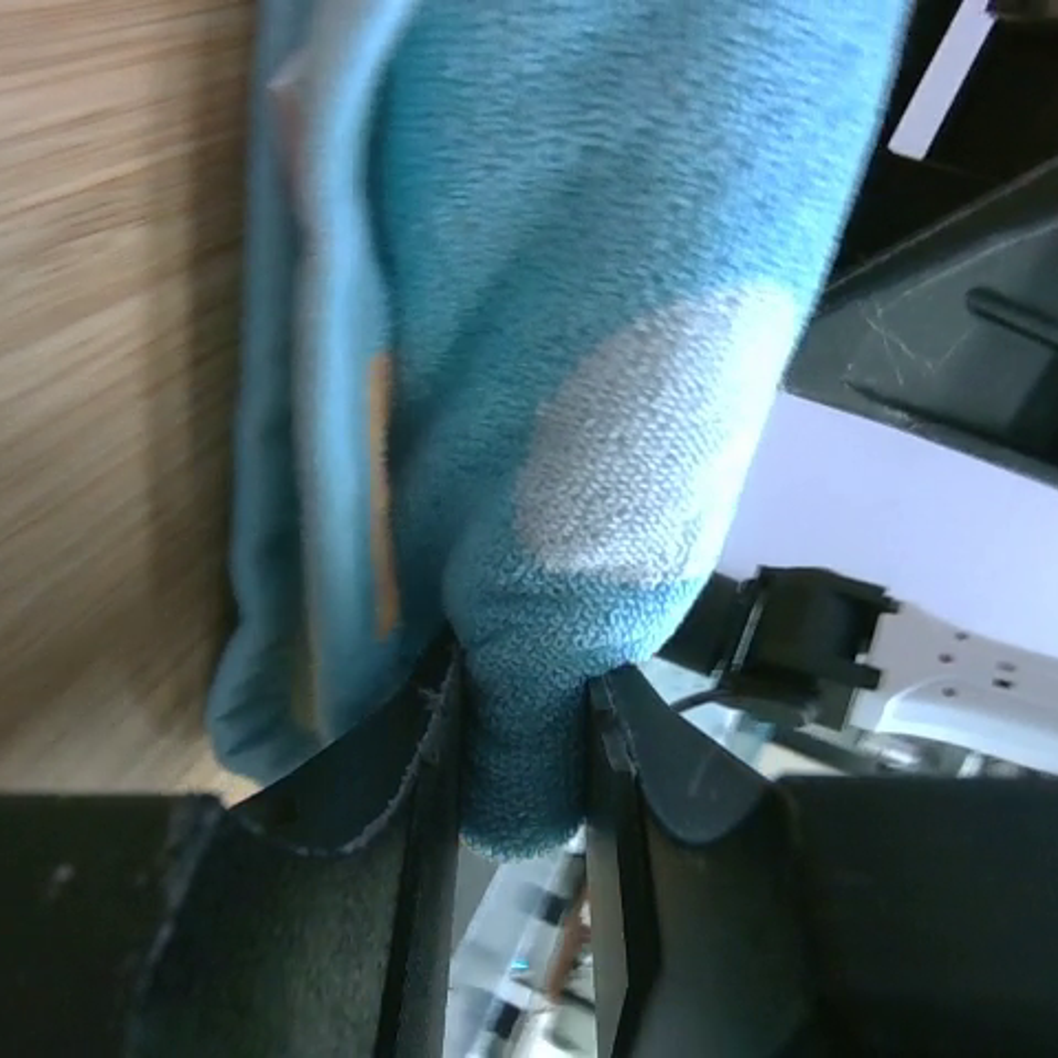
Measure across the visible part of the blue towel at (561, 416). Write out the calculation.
Actual span ≈ 6.6 cm
Opposite edges: (242, 393), (759, 431)
Span in pixels = √((759 − 242)² + (431 − 393)²) = 518 px
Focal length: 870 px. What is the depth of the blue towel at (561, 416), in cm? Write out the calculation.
Distance from the camera = focal length × actual span ÷ span in pixels = 870 × 6.6 ÷ 518 = 11.1 cm
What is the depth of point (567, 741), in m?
0.123
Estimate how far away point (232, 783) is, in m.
0.146
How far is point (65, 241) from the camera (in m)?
0.078
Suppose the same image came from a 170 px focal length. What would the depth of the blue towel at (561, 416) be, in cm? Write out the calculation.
Distance from the camera = focal length × actual span ÷ span in pixels = 170 × 6.6 ÷ 518 = 2.2 cm
